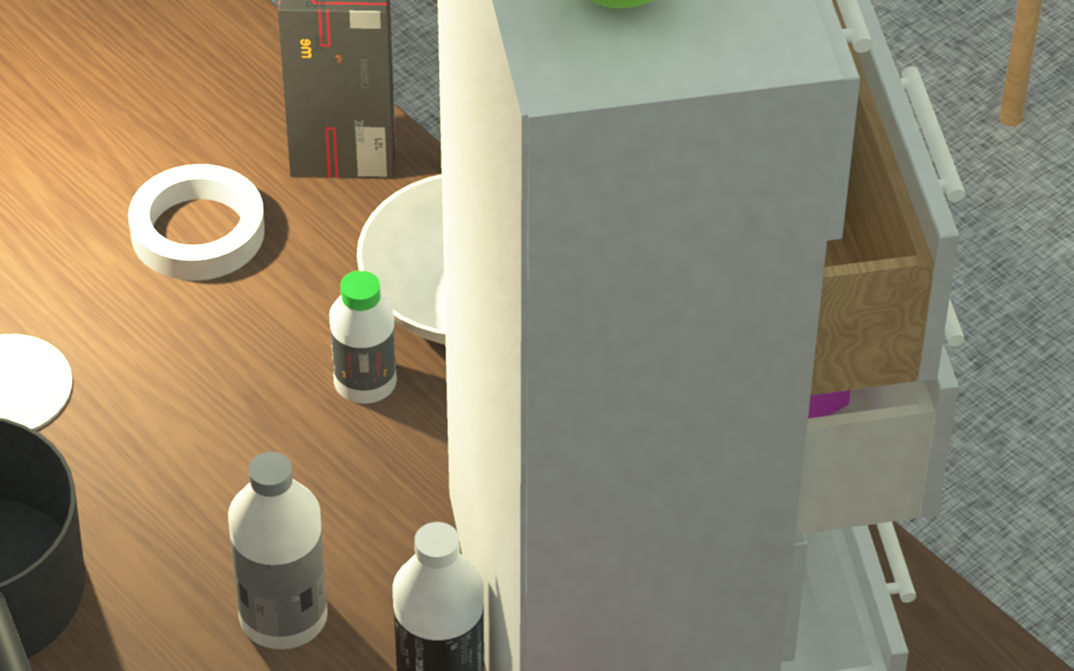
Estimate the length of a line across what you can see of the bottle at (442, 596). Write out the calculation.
Physical size ≈ 6.1 cm
Endpoints: (393, 597), (482, 596)
Size in pixels = √((482 - 393)² + (597 - 596)²) = 89 px
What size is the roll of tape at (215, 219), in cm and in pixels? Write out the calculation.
Physical size ≈ 10.7 cm
Endpoints: (130, 229), (262, 215)
Size in pixels = √((262 - 130)² + (229 - 215)²) = 133 px
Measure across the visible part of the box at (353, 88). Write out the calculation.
Physical size ≈ 8.9 cm
Endpoints: (283, 91), (393, 87)
Size in pixels = √((393 - 283)² + (91 - 87)²) = 110 px
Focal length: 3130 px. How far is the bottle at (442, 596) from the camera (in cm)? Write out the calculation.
Depth = focal length · physical size / size in pixels = 3130 · 6.1 / 89 = 214.5 cm
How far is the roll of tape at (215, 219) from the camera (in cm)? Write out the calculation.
Depth = focal length · physical size / size in pixels = 3130 · 10.7 / 133 = 251.8 cm
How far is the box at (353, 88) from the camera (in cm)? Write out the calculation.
Depth = focal length · physical size / size in pixels = 3130 · 8.9 / 110 = 253.2 cm
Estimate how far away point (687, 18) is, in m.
1.721
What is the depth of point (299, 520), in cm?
219.2
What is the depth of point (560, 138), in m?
1.682
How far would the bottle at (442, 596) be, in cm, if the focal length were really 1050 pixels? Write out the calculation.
Depth = focal length · physical size / size in pixels = 1050 · 6.1 / 89 = 72.0 cm
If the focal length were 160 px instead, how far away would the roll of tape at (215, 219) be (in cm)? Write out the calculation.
Depth = focal length · physical size / size in pixels = 160 · 10.7 / 133 = 12.9 cm
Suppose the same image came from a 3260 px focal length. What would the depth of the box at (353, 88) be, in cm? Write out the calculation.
Depth = focal length · physical size / size in pixels = 3260 · 8.9 / 110 = 263.8 cm
